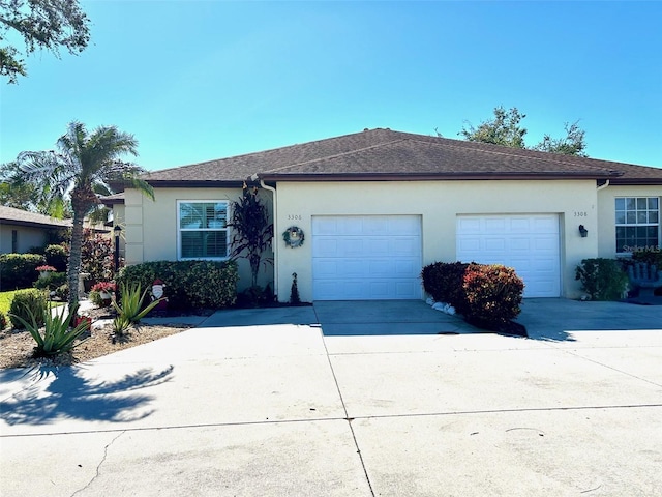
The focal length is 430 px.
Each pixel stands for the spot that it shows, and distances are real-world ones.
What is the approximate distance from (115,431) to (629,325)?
8941 mm

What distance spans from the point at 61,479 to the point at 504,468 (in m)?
3.28

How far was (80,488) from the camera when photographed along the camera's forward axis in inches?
119

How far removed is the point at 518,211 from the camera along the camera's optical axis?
11.3 meters

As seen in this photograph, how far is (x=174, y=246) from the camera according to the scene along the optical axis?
39.5 feet

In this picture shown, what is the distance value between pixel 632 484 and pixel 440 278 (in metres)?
6.97

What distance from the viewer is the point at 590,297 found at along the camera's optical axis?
439 inches

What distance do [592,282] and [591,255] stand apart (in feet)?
2.82

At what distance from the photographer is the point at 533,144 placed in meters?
32.1

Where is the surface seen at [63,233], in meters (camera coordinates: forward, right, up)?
(21.80, -13.63, 0.76)

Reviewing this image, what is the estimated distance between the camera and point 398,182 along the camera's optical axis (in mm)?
11102

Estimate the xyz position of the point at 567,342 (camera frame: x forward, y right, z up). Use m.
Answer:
(7.14, 3.95, -1.56)

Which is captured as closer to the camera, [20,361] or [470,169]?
[20,361]

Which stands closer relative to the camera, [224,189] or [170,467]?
[170,467]

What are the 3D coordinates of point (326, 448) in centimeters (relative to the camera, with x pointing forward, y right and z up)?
(355, -4, -166)

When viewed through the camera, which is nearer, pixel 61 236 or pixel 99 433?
pixel 99 433

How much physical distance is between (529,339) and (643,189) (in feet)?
28.1

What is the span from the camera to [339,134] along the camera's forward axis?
18.6 meters

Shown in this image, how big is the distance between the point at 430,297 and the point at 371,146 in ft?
20.0

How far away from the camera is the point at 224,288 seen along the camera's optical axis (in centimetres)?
1051

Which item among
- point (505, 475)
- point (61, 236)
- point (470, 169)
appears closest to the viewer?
point (505, 475)

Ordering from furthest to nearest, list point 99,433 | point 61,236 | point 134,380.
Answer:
point 61,236 → point 134,380 → point 99,433

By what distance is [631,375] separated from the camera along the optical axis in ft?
17.7
